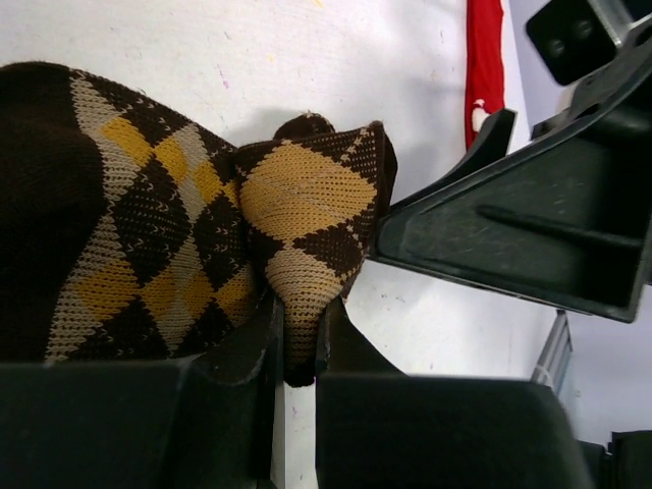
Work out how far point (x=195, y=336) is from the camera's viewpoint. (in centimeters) 12cm
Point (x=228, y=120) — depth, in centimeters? 16cm
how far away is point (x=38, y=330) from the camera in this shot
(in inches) 3in
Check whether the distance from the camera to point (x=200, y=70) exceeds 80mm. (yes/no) yes
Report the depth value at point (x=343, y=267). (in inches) 5in
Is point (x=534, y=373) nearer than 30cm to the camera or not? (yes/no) no
